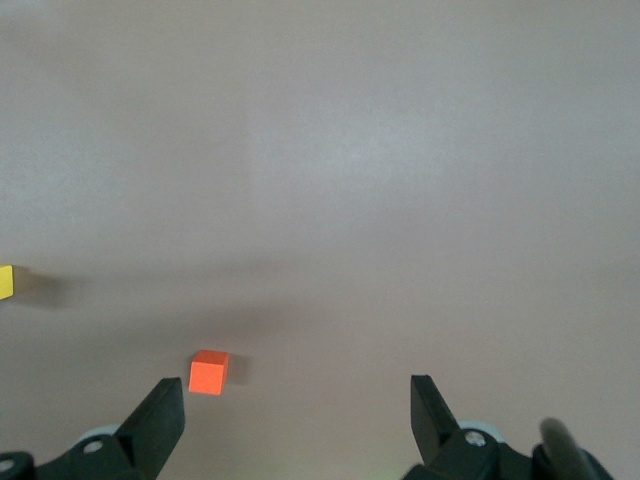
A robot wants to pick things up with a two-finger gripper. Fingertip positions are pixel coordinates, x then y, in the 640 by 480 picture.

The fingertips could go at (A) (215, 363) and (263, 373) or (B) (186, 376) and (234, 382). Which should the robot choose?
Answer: B

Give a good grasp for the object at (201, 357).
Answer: [[188, 367], [233, 372]]

